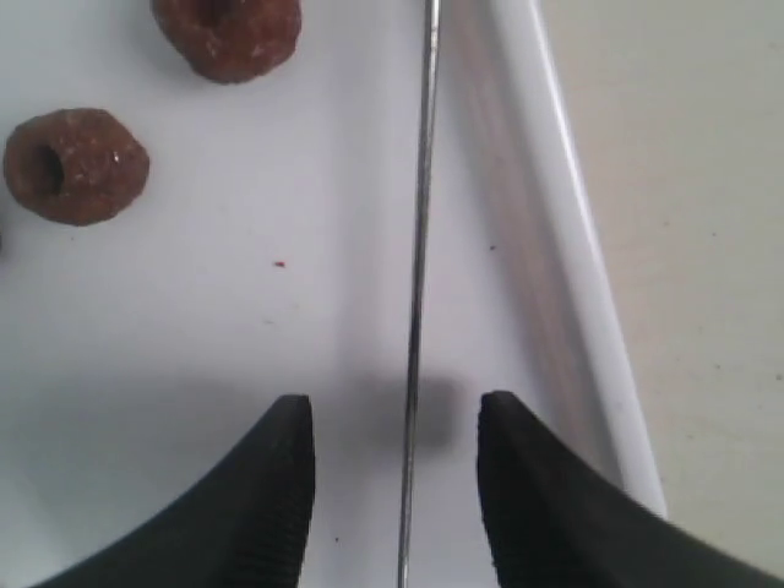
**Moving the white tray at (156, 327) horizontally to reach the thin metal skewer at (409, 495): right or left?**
right

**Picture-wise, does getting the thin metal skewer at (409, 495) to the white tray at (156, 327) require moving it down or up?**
up

